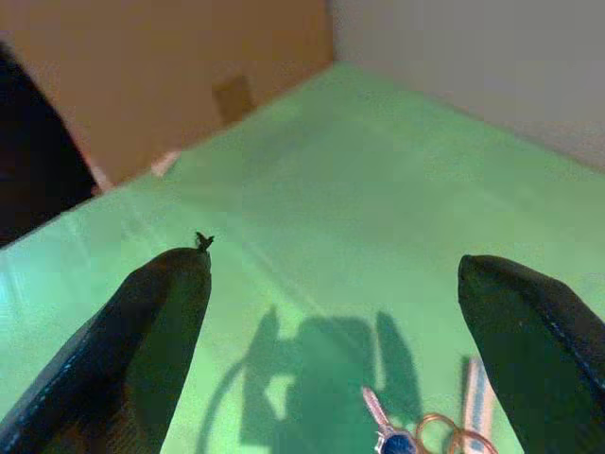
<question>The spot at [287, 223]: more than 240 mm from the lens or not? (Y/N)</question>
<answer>Y</answer>
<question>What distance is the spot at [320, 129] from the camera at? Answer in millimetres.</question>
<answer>402 mm</answer>
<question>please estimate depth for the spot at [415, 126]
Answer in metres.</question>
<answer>0.385 m</answer>
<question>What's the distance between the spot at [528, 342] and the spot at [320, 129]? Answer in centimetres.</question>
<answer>35.3 cm</answer>
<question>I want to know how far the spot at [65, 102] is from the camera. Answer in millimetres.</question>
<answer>322 mm</answer>
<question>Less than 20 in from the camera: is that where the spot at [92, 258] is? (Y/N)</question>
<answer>Y</answer>
